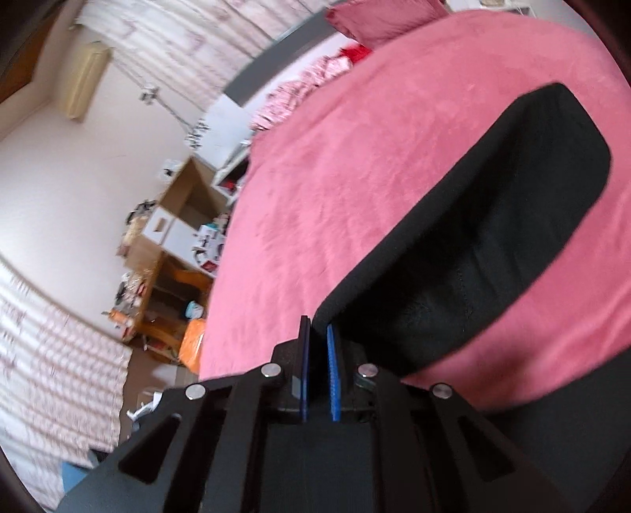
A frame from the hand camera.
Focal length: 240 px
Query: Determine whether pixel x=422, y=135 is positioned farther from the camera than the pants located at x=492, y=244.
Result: Yes
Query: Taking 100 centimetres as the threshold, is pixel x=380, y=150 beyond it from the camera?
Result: No
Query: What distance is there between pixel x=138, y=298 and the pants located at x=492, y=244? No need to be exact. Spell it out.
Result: One hundred forty-eight centimetres
